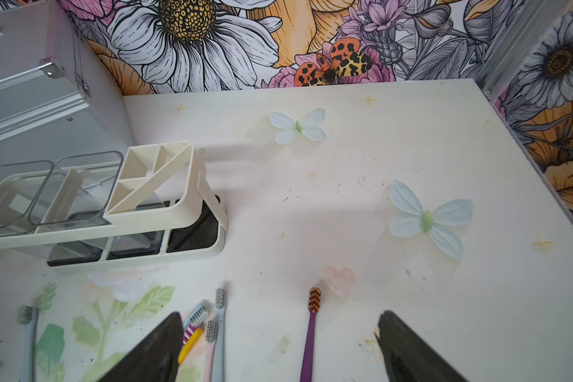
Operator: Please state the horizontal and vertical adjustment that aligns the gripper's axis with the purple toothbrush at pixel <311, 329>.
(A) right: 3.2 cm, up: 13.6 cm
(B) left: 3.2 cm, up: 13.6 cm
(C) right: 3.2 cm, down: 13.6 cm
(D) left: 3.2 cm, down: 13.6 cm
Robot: C
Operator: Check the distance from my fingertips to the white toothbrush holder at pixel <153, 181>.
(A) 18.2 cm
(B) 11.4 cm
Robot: A
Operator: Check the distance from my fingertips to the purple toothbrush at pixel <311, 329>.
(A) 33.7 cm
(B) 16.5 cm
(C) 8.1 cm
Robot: B
